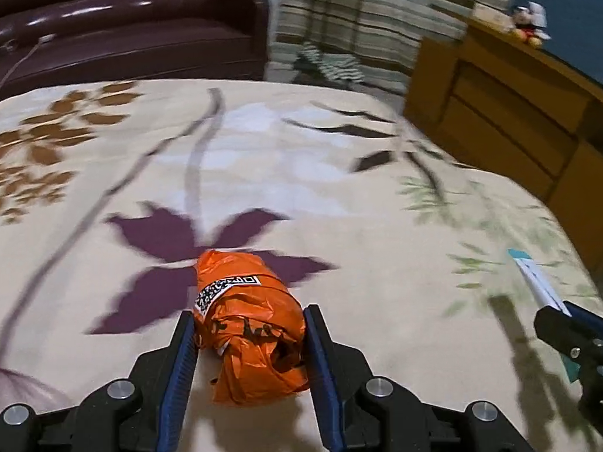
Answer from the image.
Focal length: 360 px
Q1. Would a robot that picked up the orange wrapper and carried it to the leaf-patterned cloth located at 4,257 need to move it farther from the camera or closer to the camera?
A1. farther

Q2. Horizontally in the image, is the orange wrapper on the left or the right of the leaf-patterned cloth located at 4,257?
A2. right

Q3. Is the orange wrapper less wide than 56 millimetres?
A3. yes

